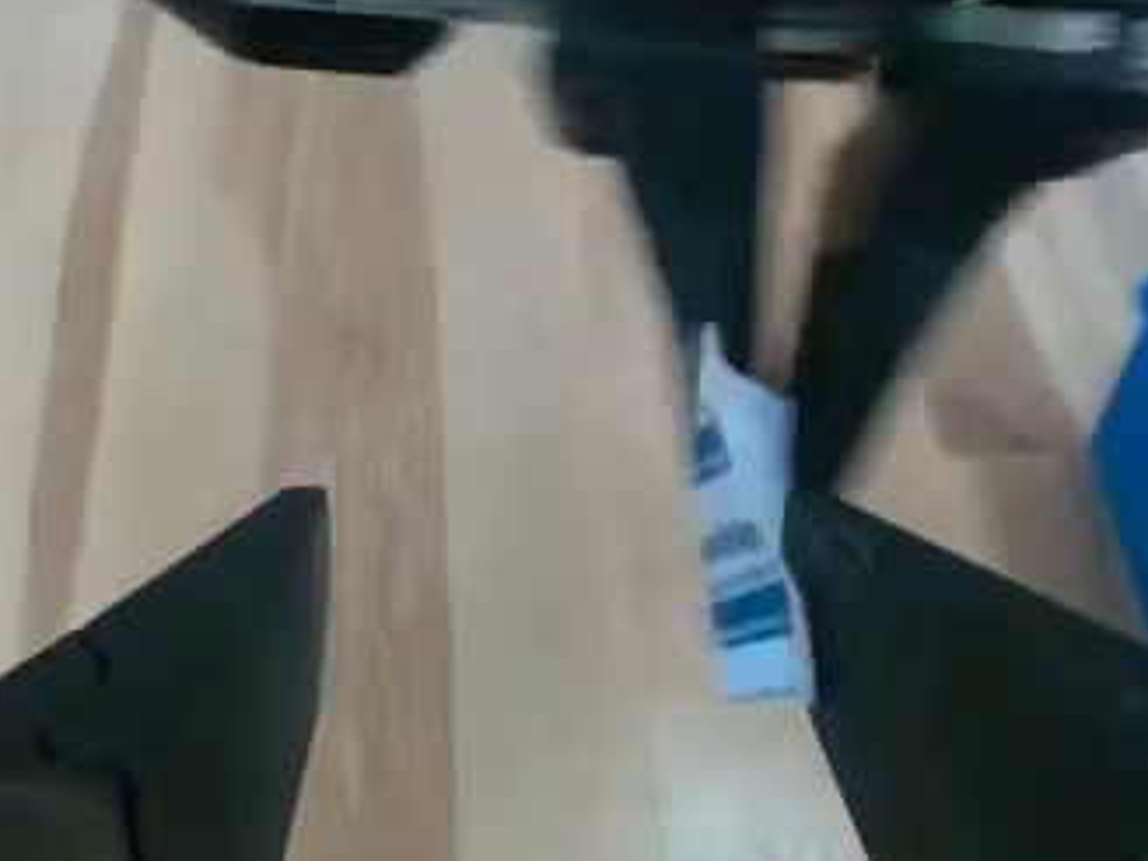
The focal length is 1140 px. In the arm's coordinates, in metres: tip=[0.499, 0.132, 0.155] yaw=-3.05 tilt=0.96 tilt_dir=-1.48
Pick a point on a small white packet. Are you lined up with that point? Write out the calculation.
Small white packet: pixel (740, 509)
Spot straight below the gripper: (505, 853)
Offset right in the picture ≈ 0.027 m
Offset up in the picture ≈ 0.018 m
Picture right, in the arm's axes = (cos(yaw), sin(yaw)) = (cos(-3.05), sin(-3.05)) = (-0.996, -0.091)
Picture up, in the arm's axes = (-sin(yaw), cos(yaw)) = (0.091, -0.996)
Move = offset right × picture right + offset up × picture up = 0.027 × (-0.996, -0.091) + 0.018 × (0.091, -0.996) = (-0.025, -0.020) m
Goal = tip + move = (0.499, 0.132) + (-0.025, -0.020) = (0.474, 0.112) m
Distance to move = √((-0.025)² + (-0.020)²) = 0.032 m
Lined up (within 0.02 m)? 0.032 ≥ 0.02, so no
